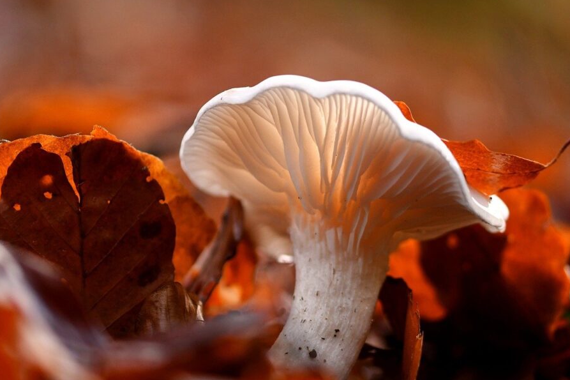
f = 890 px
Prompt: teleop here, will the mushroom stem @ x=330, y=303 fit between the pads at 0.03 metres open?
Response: yep

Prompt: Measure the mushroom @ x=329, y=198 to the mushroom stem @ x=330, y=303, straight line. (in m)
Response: 0.019 metres

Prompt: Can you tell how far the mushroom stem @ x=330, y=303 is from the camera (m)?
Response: 0.163 metres

